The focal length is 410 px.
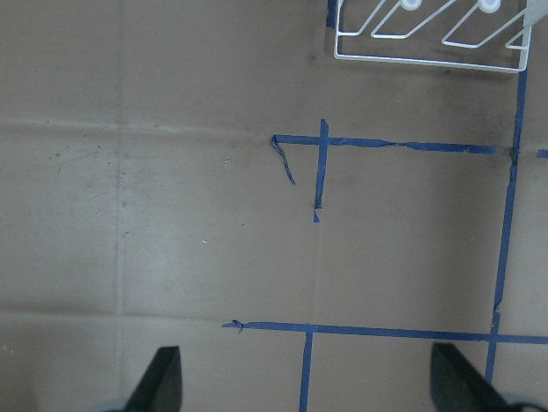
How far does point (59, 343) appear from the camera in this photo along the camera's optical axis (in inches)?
21.07

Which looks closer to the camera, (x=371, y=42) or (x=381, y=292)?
(x=371, y=42)

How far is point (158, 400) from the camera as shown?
11.7cm

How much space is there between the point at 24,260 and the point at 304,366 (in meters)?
0.387

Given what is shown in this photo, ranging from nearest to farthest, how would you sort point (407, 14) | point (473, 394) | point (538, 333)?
point (473, 394)
point (407, 14)
point (538, 333)

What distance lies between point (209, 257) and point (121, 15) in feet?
1.026

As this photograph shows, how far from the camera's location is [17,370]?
0.539 m

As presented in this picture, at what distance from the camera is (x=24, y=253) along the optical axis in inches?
20.57

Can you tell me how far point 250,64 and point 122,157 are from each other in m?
0.195

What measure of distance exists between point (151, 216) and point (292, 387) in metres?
0.289

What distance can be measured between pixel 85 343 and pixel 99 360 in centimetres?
3.0

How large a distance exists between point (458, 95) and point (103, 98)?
0.435m

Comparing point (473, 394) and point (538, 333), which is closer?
point (473, 394)

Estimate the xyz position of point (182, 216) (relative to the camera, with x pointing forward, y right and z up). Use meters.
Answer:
(0.517, -0.115, -0.013)

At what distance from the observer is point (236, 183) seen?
513mm

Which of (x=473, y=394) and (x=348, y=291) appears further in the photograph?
(x=348, y=291)

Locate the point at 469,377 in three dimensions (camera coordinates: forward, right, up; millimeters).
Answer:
(119, 57, -50)

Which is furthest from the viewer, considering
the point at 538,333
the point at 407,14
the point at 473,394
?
the point at 538,333

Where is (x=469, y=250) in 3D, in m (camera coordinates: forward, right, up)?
(0.521, 0.248, -0.057)

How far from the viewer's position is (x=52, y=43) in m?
0.495

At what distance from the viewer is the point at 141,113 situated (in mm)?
504

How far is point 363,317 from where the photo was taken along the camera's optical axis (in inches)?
20.86

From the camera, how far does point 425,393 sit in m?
0.540
